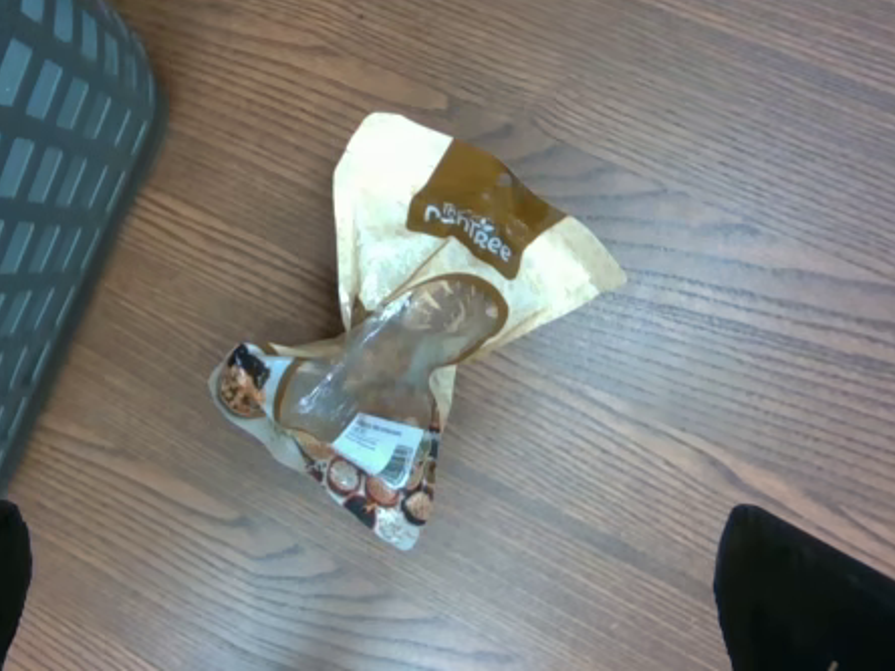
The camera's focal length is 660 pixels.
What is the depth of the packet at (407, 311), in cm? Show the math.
Actual size ≈ 19.1 cm
Edge pixels: (289, 466), (513, 175)
Size in pixels = √((513 - 289)² + (466 - 175)²) = 367 px
Distance from the camera = focal length × actual size / size in pixels = 660 × 19.1 / 367 = 34.3 cm
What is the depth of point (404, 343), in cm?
33.0
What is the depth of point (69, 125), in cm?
31.1
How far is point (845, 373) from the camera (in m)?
0.354
